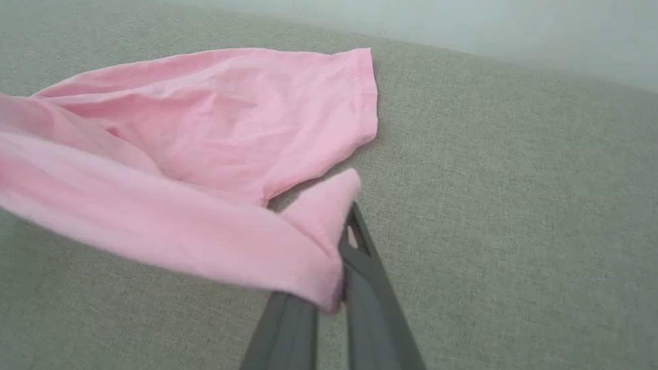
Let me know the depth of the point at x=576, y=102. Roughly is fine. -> 0.33 meters
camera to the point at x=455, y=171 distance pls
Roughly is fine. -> 0.27 meters
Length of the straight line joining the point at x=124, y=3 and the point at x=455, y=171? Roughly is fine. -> 0.50 meters
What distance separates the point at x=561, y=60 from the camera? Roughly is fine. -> 0.44 meters
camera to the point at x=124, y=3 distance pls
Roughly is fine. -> 0.44 meters
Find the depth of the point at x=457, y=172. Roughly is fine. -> 0.27 meters
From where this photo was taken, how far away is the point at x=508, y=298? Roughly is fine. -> 0.22 meters
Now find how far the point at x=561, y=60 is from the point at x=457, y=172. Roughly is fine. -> 0.32 meters
